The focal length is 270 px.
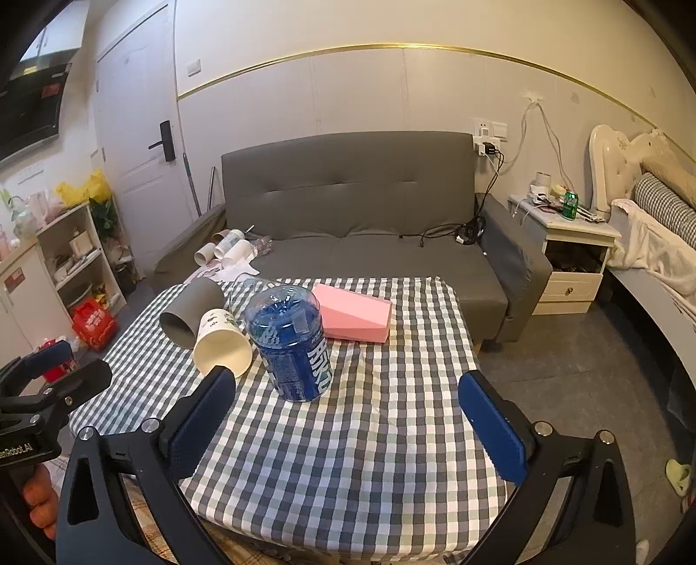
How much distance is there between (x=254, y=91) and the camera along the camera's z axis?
0.961m

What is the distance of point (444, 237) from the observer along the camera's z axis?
1049 mm

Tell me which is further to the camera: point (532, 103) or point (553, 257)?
point (553, 257)

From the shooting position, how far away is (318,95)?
3.161ft

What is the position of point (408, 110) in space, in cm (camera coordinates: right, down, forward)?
(26.2, -79.3, 95.5)

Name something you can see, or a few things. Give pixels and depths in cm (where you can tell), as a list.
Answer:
- nightstand (570, 244)
- pink box (355, 317): 30.8 cm

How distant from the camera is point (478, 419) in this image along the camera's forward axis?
0.272 ft

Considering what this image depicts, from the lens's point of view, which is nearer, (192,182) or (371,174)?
(371,174)

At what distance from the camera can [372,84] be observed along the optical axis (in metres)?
0.910

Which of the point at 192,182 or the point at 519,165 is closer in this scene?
the point at 519,165

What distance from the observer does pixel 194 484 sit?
17.7 cm

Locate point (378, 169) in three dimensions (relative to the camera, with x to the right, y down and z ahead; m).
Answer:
(0.124, -0.505, 1.021)

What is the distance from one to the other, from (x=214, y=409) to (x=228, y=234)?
3.870 ft

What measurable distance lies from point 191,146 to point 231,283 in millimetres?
1199

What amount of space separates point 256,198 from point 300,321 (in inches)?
43.21

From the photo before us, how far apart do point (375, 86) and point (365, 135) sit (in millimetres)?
256

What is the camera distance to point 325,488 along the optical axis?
18.4 cm

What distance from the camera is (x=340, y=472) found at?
194 mm
